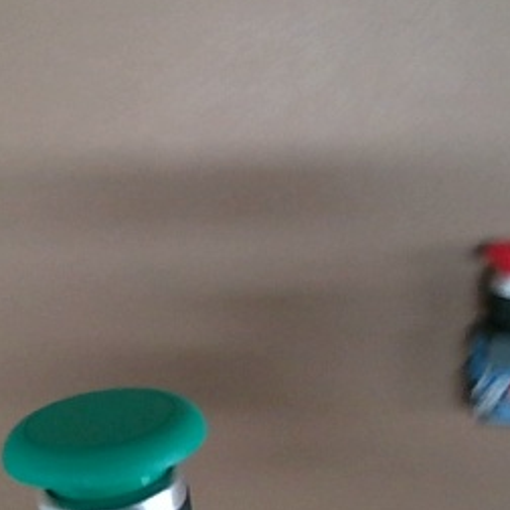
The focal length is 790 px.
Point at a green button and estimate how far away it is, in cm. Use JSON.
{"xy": [102, 446], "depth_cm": 14.5}
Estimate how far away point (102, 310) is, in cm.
38.0
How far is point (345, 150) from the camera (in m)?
0.351
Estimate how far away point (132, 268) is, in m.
0.374
